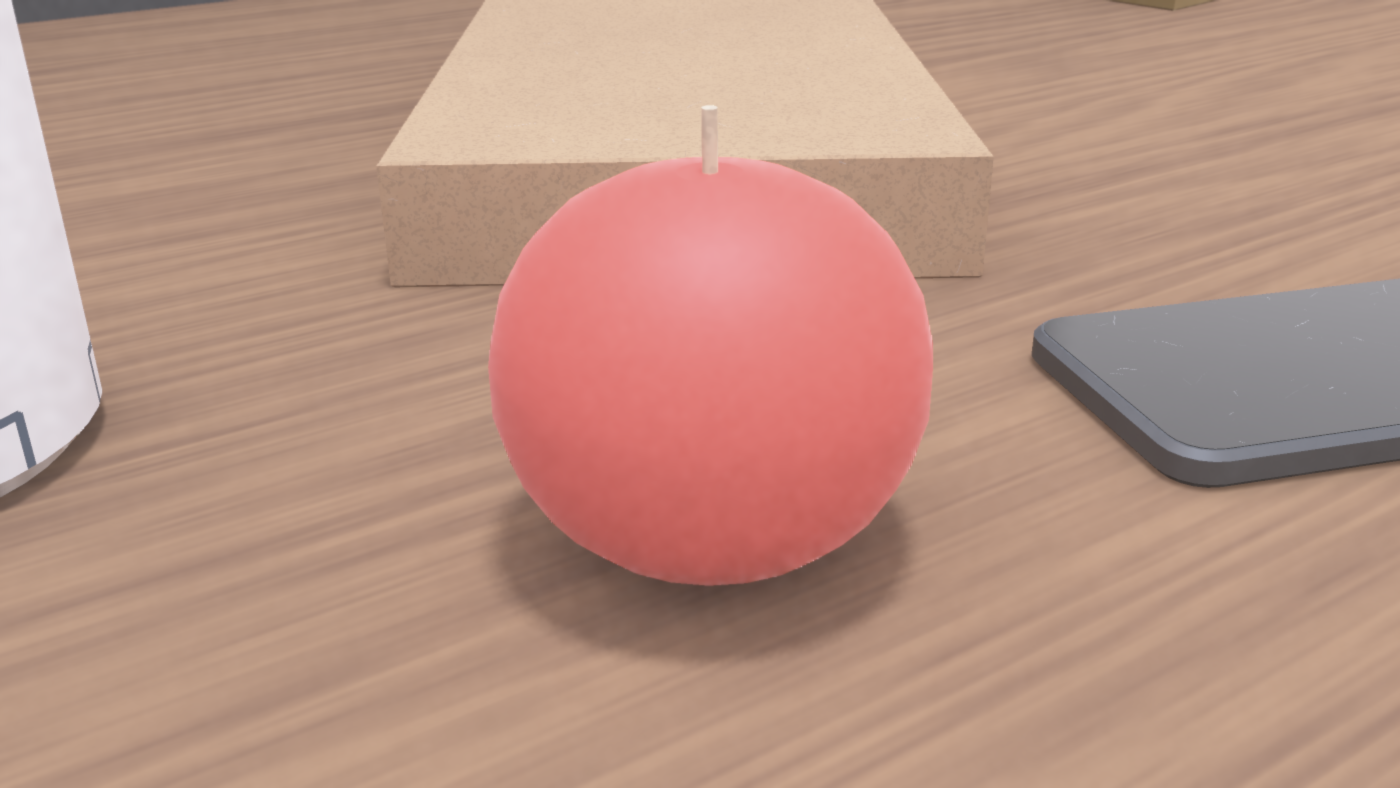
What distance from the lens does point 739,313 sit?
0.188m

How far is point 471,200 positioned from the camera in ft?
1.106

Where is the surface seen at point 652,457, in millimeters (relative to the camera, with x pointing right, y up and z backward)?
(-7, -9, -190)

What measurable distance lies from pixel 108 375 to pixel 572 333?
0.520 feet

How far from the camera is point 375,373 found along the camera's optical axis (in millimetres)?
302

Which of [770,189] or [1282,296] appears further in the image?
[1282,296]

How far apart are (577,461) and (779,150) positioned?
0.165 metres

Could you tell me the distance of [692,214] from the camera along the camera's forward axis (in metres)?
0.196

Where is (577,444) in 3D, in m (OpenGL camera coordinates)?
(-0.018, -0.007, -0.195)

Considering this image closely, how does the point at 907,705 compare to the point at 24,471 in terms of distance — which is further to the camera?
the point at 24,471

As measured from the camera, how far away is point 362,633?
215mm

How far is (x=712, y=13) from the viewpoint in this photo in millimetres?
503

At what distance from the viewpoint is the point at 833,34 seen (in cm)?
46.7

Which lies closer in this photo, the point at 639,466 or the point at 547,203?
the point at 639,466

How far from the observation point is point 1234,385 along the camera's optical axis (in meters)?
0.274

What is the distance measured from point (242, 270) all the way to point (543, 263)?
0.187 m

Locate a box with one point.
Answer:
(639, 102)
